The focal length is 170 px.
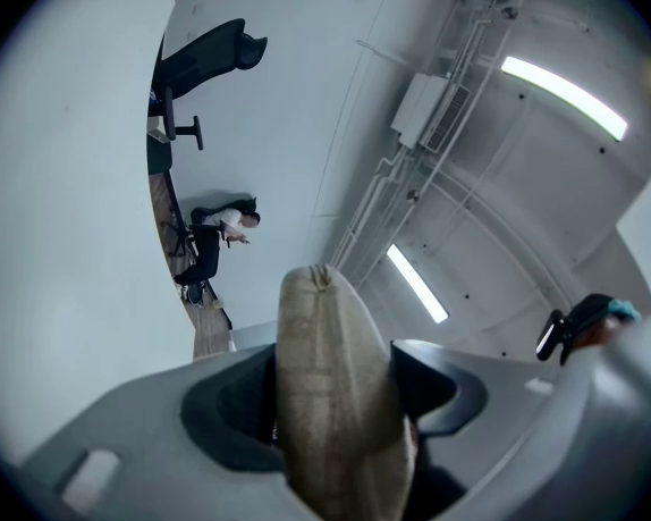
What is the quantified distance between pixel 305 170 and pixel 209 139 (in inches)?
47.17

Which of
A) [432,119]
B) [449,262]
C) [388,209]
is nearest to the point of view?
[432,119]

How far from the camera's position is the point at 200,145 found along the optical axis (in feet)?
2.72

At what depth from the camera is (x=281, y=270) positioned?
3460 millimetres

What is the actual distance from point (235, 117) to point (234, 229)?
117.6 centimetres

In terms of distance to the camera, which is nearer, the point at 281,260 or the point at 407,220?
the point at 407,220

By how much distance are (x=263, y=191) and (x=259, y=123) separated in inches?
32.87

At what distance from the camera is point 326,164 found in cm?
212.1

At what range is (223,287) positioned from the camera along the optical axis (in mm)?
3069

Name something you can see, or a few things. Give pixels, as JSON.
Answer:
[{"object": "case", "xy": [330, 404]}]

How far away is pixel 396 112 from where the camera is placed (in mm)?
1782

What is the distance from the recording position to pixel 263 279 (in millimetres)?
3438

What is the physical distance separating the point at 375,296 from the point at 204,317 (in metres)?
3.42

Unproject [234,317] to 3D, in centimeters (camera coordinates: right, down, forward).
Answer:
(-239.8, 148.6, 408.8)

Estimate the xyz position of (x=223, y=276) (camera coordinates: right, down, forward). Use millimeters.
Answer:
(-1844, 289, 2859)

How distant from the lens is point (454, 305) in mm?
2116

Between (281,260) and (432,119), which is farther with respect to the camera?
(281,260)

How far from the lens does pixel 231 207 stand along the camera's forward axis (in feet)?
6.02
